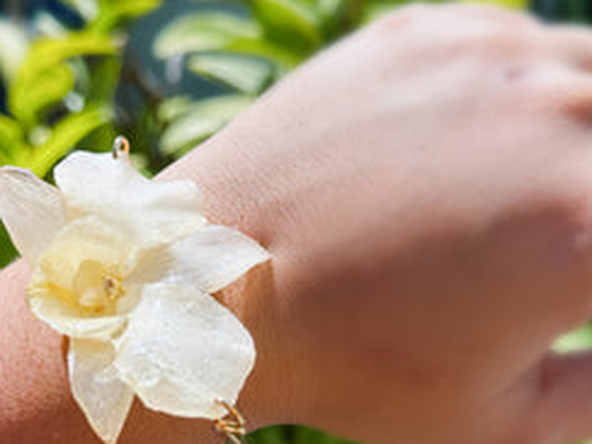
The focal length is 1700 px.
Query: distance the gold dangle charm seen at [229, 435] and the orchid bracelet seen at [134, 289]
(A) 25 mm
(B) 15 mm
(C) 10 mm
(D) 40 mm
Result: (D)
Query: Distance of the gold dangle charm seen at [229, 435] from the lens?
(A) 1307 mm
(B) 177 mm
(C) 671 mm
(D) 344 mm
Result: (D)
